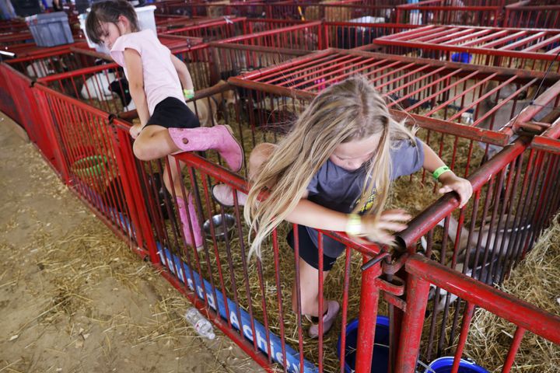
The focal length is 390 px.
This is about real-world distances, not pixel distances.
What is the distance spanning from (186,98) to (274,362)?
219 cm

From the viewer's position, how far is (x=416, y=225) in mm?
1204

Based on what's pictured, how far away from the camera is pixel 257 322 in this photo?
2432 mm

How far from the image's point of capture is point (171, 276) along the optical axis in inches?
119

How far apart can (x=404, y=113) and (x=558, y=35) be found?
2245 mm

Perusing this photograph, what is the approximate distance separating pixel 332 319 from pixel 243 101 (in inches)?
161

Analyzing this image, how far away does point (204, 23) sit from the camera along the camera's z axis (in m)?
7.02

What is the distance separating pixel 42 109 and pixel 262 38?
4.61 m

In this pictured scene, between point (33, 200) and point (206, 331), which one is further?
point (33, 200)

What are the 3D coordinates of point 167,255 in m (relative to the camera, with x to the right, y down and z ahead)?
(-0.93, 0.57, 3.20)

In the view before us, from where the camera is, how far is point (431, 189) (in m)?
3.89

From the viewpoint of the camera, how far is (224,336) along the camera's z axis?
257 centimetres

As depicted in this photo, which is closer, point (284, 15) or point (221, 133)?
point (221, 133)

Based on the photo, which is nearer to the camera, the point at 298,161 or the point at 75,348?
the point at 298,161

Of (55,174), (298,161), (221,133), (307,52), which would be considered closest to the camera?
(298,161)

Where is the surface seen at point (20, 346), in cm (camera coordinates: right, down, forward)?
(-175, 108, 261)

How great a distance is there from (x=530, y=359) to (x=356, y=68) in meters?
2.36

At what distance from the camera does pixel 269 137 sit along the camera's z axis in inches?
196

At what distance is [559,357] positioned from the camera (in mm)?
2139

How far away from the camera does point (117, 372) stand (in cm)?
240

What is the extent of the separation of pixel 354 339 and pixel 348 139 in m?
1.27

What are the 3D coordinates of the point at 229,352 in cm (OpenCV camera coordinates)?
(-32, 105, 246)

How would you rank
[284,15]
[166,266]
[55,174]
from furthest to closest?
1. [284,15]
2. [55,174]
3. [166,266]
